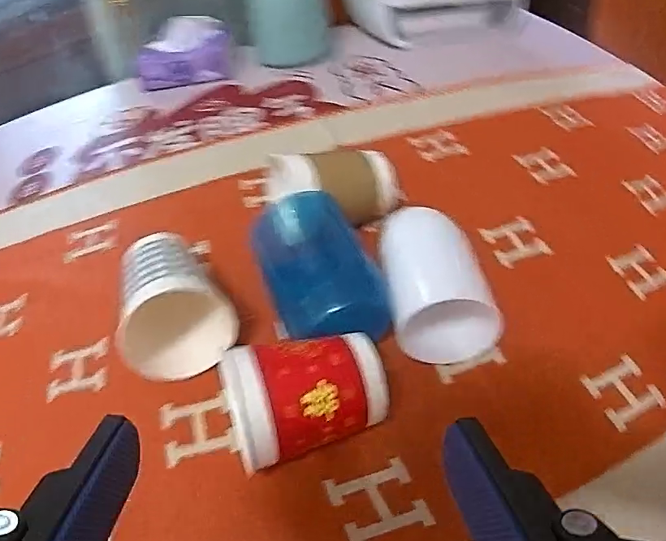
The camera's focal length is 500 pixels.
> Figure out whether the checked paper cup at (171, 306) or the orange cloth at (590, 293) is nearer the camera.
checked paper cup
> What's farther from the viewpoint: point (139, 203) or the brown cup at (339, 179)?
point (139, 203)
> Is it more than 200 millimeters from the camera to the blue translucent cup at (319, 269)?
yes
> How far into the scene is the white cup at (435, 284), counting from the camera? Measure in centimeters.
28.1
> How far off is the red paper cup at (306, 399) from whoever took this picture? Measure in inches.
9.5
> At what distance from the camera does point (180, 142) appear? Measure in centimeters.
54.5
